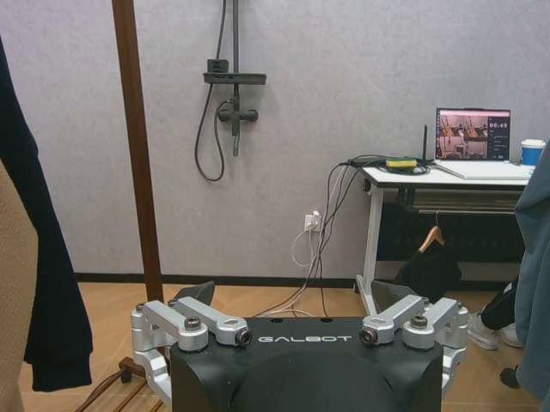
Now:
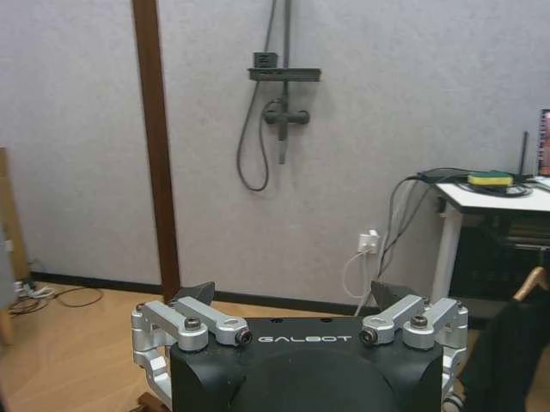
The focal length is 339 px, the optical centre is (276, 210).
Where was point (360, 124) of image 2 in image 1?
[300, 120]
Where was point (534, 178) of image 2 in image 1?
[434, 161]
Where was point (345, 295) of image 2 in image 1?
[295, 268]
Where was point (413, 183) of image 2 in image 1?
[345, 168]
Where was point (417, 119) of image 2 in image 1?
[346, 116]
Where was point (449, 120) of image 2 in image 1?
[371, 117]
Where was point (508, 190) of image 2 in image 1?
[413, 170]
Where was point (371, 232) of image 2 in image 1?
[314, 212]
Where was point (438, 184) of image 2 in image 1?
[364, 168]
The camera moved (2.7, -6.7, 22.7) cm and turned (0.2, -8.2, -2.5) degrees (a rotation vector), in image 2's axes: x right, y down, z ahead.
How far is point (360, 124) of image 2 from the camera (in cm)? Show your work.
Match in image 1: (300, 120)
Lens distortion: small
Without the rotation = (300, 120) rotated by (-0.2, 8.2, 2.5) degrees = (354, 122)
Parallax in x = 354 - 360 = -6 px, too small to triangulate
Estimated depth ≈ 140.0 cm
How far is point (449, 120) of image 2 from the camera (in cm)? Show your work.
Match in image 1: (371, 117)
Lens distortion: small
Without the rotation = (371, 117) rotated by (-0.2, 8.2, 2.5) degrees = (430, 119)
Parallax in x = 430 - 449 = -19 px
Pixels from centre = 430 - 276 = 154 px
Depth = (focal length * move right - pixels from centre * move ahead) / parallax = (339 * 2.7 - 154 * 22.7) / (-19) = (915.3 - 3495.8) / (-19) = -2580.5 / (-19) = 135.8 cm
